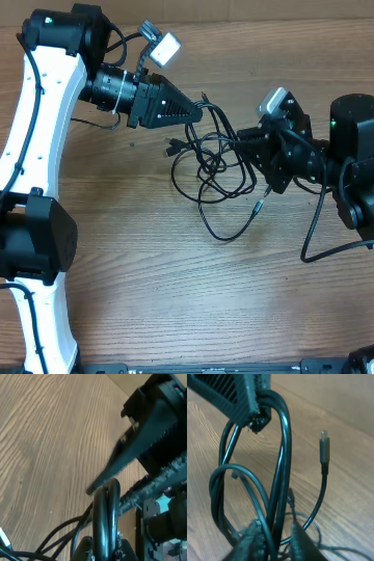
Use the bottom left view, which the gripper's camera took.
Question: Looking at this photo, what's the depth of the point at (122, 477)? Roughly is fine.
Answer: 65 centimetres

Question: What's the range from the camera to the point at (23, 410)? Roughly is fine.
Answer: 52 centimetres

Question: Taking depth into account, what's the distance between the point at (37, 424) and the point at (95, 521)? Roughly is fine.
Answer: 47 centimetres

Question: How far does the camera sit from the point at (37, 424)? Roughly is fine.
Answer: 53 centimetres

